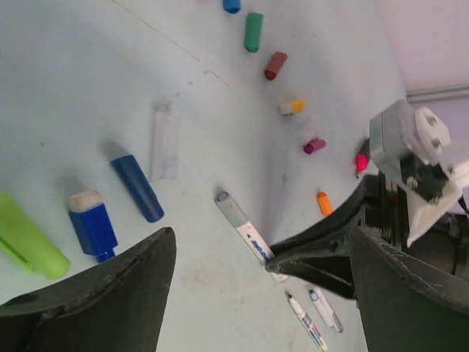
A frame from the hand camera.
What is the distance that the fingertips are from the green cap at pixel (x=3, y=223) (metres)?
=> Looks like 0.101 meters.
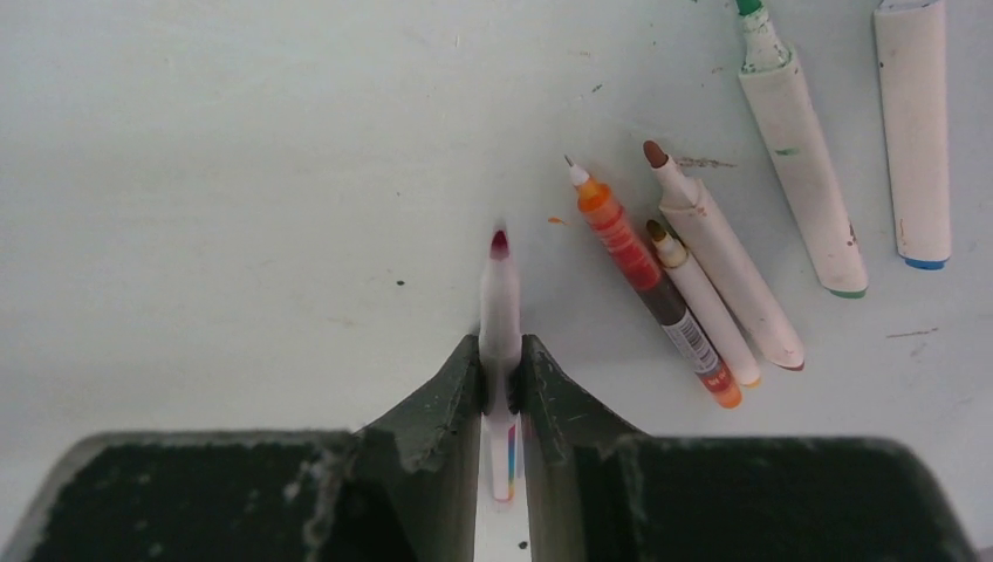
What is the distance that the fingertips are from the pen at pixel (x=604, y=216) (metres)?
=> Looks like 0.049 meters.
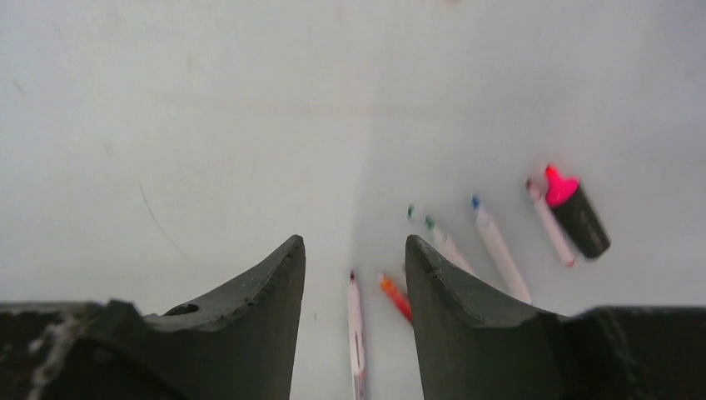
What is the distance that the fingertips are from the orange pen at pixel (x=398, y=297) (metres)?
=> Looks like 0.121 meters.
